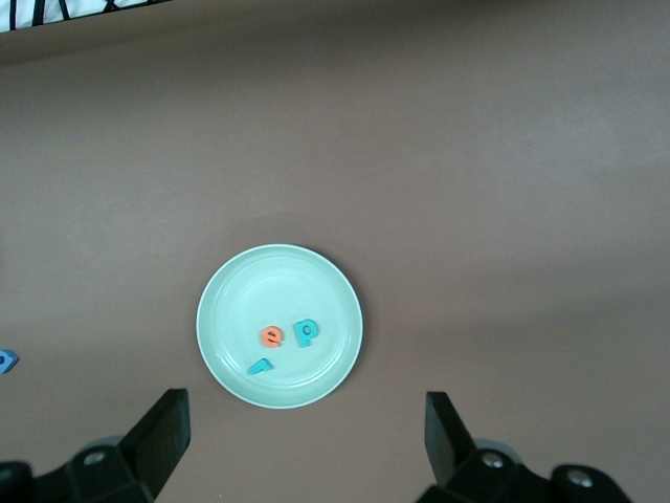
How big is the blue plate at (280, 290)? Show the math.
Real size ≈ 19.9 cm
Edge pixels: (197, 326), (362, 326)
Size in the image = 362 − 197 = 165 px
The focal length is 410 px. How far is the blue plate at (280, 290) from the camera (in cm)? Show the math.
Distance from the camera = focal length × real size ÷ size in the image = 410 × 19.9 ÷ 165 = 49.4 cm
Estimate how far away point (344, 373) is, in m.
0.49
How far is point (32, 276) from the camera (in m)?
0.51
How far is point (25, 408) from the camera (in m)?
0.53
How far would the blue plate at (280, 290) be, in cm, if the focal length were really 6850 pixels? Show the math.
Distance from the camera = focal length × real size ÷ size in the image = 6850 × 19.9 ÷ 165 = 826.2 cm
